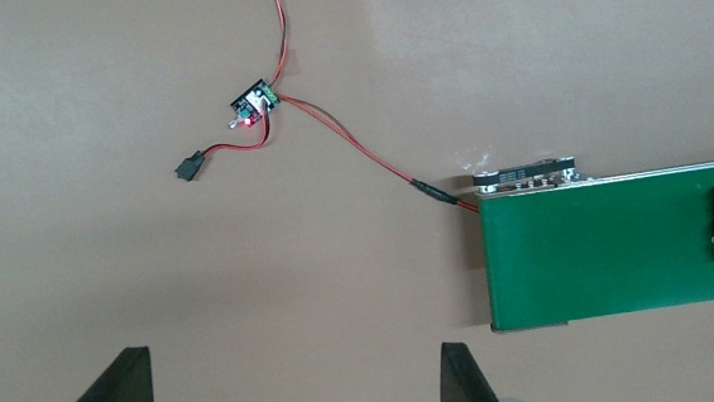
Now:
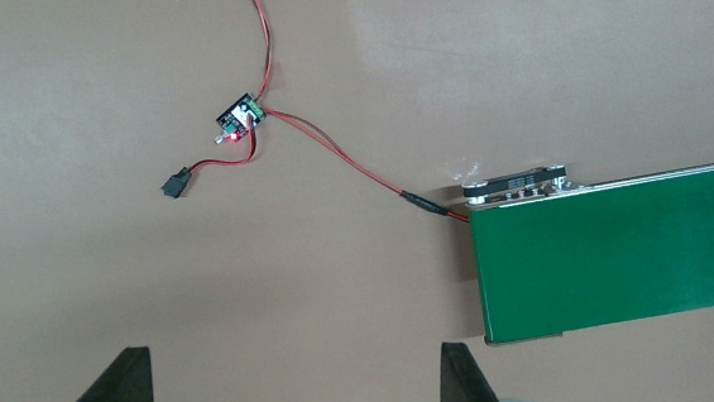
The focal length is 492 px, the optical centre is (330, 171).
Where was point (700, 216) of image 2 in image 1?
[708, 210]
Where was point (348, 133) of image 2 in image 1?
[360, 121]
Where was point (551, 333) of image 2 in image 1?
[557, 321]
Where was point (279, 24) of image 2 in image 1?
[295, 11]
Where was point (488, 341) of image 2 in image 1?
[494, 329]
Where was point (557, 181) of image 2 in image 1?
[566, 172]
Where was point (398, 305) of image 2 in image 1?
[406, 292]
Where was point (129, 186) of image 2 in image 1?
[143, 168]
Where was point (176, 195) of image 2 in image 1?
[189, 178]
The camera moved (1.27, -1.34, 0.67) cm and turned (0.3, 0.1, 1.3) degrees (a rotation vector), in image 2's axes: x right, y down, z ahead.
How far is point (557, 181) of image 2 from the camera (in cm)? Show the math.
In image 1: (566, 172)
Lens distortion: small
Corrected for the turn = (566, 172) rotated by (-0.3, -0.1, -1.3) degrees = (565, 169)
Disparity in y = 169 - 181 = -12 px
Pixels from centre = 169 - 171 = -2 px
Depth = (focal length * move down - pixels from centre * move ahead) / disparity = (492 * (-1.34) - (-2) * 0.67) / (-12) = (-659.28 - (-1.34)) / (-12) = -657.94 / (-12) = 54.8 cm
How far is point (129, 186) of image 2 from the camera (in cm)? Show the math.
In image 1: (143, 168)
Lens distortion: small
Corrected for the turn = (143, 168) rotated by (-0.3, -0.1, -1.3) degrees = (142, 175)
Disparity in x = 142 - 129 = 13 px
Pixels from centre = 142 - 330 = -188 px
Depth = (focal length * move right - pixels from centre * move ahead) / disparity = (492 * 1.27 - (-188) * 0.67) / 13 = (624.84 - (-125.96)) / 13 = 750.8 / 13 = 57.8 cm
